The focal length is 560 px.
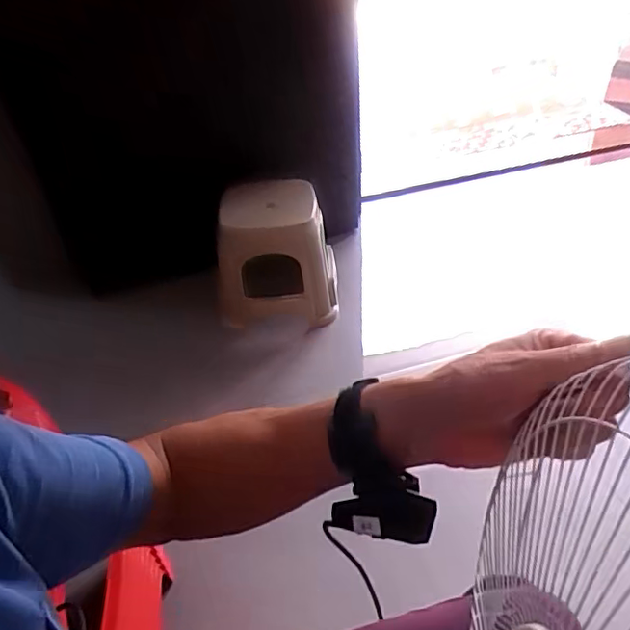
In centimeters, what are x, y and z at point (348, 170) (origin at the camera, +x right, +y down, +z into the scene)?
(9.3, -40.6, 157.7)

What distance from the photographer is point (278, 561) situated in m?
1.05

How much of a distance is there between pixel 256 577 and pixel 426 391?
0.85 metres

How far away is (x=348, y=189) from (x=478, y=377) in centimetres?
137.9

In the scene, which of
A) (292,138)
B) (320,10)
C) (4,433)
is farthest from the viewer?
(292,138)

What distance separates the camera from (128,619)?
809mm

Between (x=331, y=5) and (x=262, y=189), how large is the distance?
561 mm

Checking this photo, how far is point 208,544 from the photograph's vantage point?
106.5 centimetres

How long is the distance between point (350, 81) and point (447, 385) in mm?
1065

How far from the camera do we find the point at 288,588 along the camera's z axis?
103.5 cm

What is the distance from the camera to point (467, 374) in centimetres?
33.2

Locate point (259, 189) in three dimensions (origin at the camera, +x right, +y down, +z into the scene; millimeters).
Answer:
(-144, -326, 1459)

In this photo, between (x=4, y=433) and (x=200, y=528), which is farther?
(x=200, y=528)

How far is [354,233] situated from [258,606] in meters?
1.13

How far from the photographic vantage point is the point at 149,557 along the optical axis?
931 mm

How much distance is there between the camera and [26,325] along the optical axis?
1919 mm

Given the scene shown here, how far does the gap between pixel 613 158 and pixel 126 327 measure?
6.038 feet

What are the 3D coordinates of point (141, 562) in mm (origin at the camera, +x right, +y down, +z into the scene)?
(-275, 391, 889)

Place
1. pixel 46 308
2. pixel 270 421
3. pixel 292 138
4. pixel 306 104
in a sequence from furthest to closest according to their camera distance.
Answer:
pixel 46 308 → pixel 292 138 → pixel 306 104 → pixel 270 421

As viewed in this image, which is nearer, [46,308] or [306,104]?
[306,104]

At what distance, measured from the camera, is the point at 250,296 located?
145.9 cm

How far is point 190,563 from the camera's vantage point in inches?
41.74
